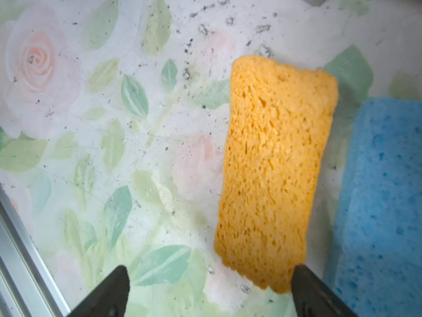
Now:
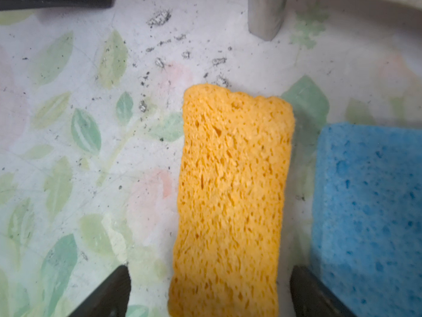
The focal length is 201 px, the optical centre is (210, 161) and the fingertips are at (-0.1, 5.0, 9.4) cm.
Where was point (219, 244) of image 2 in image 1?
[258, 201]
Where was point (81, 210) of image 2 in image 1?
[134, 167]
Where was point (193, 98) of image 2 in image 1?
[241, 70]
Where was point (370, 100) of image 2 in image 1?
[418, 73]
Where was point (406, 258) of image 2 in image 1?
out of view
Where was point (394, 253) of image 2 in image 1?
[416, 220]
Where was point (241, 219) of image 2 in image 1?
[279, 181]
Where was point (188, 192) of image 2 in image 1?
[234, 155]
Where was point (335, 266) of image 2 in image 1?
[359, 226]
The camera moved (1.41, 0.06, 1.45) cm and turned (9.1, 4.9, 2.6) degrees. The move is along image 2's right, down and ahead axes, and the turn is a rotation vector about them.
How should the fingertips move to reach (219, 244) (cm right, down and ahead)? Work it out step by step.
In image 1: (258, 201)
Lens distortion: small
With the camera's turn undone = (258, 201) rotated by (-9.1, -4.9, -2.6) degrees = (244, 233)
Parallax in x = 244 - 219 = 25 px
Pixels from centre = 244 - 210 = 34 px
Depth = (focal length · move right - pixels from centre · move ahead) / parallax = (201 · 1.41 - 34 · 1.45) / 25 = (283.41 - 49.3) / 25 = 234.11 / 25 = 9.4 cm
Right of the camera ≈ 0.4 cm
Down from the camera ≈ 3.6 cm
From the fingertips = (right, down, depth) - fingertips = (0.4, 3.6, 9.4) - (-0.1, 5.0, 9.4) = (0.5, -1.4, 0.0) cm
Would closing now pinch that exact spot? maybe
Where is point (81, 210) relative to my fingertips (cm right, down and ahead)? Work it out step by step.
In image 1: (134, 167)
Lens distortion: small
With the camera's turn undone = (134, 167) rotated by (-9.1, -4.9, -2.6) degrees = (113, 204)
Parallax in x = 113 - 81 = 32 px
Pixels from centre = 113 - 210 = -97 px
Depth = (focal length · move right - pixels from centre · move ahead) / parallax = (201 · 1.41 - (-97) · 1.45) / 32 = (283.41 - (-140.65)) / 32 = 424.06 / 32 = 13.3 cm
Right of the camera ≈ -8.6 cm
Down from the camera ≈ 3.0 cm
From the fingertips = (right, down, depth) - fingertips = (-8.6, 3.0, 13.3) - (-0.1, 5.0, 9.4) = (-8.5, -2.0, 3.9) cm
Would closing now pinch that exact spot? no
